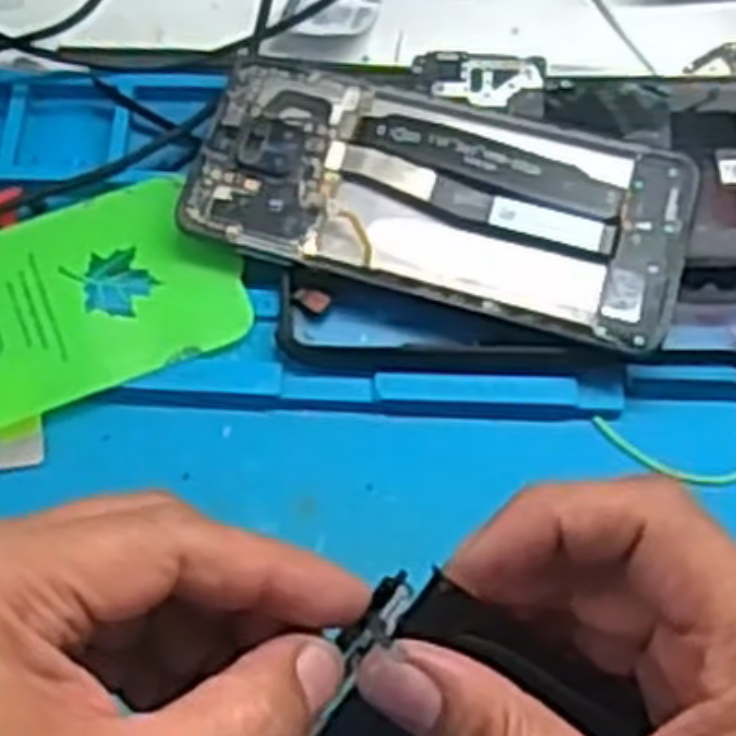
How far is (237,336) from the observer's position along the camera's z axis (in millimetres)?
436

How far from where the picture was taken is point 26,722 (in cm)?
26.8

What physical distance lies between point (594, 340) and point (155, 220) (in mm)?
155

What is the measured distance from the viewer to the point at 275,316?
44.1 centimetres

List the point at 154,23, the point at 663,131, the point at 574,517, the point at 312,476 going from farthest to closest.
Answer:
the point at 154,23, the point at 663,131, the point at 312,476, the point at 574,517

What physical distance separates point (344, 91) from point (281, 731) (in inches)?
9.59

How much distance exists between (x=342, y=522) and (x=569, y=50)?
0.214 meters

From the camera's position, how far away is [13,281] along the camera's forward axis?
0.445 m

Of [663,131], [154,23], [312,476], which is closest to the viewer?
[312,476]

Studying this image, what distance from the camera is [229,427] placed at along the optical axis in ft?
1.409

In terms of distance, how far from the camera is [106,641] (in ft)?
1.087

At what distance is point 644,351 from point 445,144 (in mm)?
96

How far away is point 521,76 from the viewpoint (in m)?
0.470

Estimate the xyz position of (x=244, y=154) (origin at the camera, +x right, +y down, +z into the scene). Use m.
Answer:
(-0.042, -0.073, 0.450)

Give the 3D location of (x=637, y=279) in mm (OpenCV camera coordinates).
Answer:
(85, -29, 430)

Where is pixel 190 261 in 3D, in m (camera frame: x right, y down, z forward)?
(-0.060, -0.036, 0.448)

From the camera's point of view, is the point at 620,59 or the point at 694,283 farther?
the point at 620,59

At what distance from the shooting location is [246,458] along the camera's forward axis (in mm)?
426

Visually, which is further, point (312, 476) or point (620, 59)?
point (620, 59)

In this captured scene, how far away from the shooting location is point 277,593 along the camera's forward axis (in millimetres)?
304

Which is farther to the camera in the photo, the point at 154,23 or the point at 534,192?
the point at 154,23

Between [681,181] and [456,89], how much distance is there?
0.273 feet

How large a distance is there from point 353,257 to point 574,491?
0.152 metres
